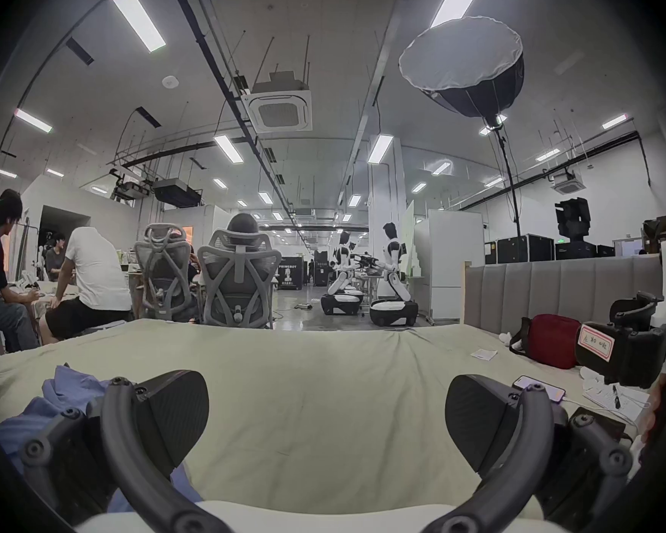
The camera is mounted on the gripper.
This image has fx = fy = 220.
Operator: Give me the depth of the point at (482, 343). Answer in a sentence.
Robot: Its depth is about 75.1 cm.
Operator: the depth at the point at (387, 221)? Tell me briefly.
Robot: 609.1 cm.
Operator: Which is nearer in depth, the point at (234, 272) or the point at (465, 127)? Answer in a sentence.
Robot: It looks like the point at (234, 272) is nearer.
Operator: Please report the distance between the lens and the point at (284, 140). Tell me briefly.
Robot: 575.9 cm from the camera.
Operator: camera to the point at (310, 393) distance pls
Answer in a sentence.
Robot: The point at (310, 393) sits about 47.2 cm away.
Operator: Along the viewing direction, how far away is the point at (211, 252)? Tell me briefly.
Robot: Estimated at 108.2 cm.
